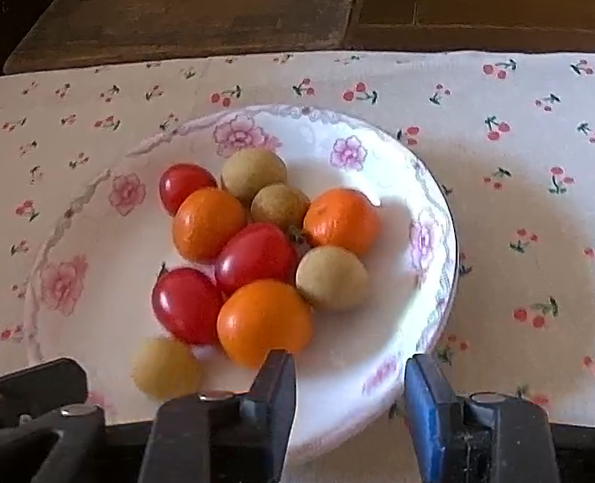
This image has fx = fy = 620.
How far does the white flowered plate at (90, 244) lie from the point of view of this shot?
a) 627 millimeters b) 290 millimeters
b
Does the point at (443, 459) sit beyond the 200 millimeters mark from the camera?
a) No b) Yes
a
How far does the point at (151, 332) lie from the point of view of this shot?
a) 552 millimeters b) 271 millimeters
b
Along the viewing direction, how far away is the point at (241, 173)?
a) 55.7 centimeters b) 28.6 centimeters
b
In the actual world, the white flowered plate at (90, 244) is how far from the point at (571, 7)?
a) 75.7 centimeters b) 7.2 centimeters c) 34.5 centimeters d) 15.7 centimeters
a
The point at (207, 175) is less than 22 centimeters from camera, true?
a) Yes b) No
b
